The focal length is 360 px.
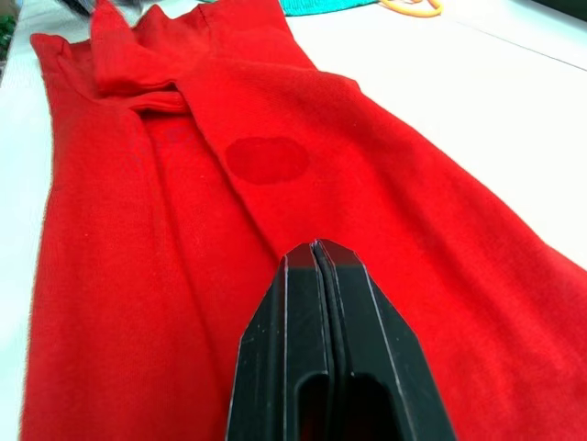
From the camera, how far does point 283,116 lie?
0.16 metres

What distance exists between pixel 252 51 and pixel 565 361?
0.739 ft

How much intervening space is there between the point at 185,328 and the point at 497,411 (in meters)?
0.08

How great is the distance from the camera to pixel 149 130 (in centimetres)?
17.7

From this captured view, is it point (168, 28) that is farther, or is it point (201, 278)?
point (168, 28)

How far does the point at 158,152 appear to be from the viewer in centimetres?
16.3

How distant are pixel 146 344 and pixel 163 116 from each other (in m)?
0.13

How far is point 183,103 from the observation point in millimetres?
185

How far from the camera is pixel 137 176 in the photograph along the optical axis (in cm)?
14.2

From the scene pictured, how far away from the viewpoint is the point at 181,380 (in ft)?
0.30

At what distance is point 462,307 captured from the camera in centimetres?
10.2

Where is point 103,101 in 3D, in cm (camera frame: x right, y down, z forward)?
(-10.2, -6.2, 18.9)

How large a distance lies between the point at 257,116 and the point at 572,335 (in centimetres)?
14.0

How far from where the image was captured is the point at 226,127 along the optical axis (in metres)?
0.16

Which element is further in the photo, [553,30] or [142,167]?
[553,30]

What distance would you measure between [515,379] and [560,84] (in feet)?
0.81

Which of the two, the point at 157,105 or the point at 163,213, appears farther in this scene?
the point at 157,105

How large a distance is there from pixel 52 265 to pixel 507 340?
13.6 centimetres

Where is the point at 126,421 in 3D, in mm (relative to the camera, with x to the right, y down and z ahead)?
(-40, 49, 85)

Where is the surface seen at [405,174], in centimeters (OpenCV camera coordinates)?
(4.1, -1.6, 13.1)

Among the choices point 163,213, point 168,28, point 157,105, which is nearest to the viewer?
point 163,213

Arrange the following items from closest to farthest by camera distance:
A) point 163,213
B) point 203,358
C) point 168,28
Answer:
point 203,358, point 163,213, point 168,28

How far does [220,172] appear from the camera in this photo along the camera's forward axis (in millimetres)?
148
